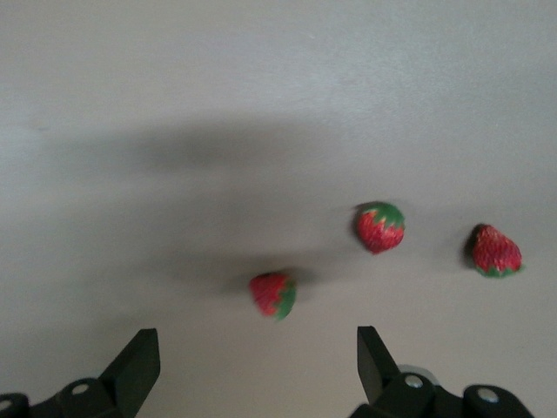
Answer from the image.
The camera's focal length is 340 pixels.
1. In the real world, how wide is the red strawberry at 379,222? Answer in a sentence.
My estimate is 0.032 m.
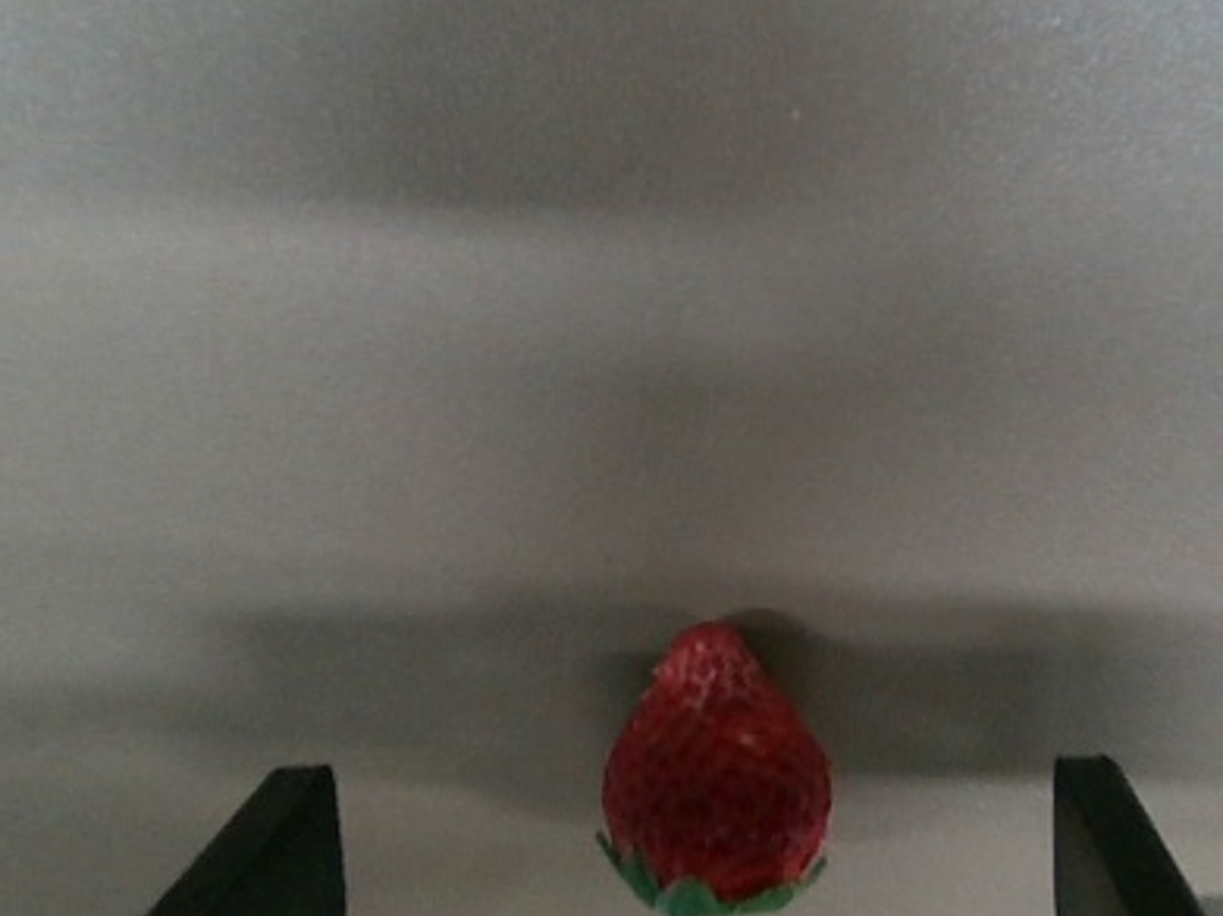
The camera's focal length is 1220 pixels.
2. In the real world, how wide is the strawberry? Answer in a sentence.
My estimate is 0.031 m.
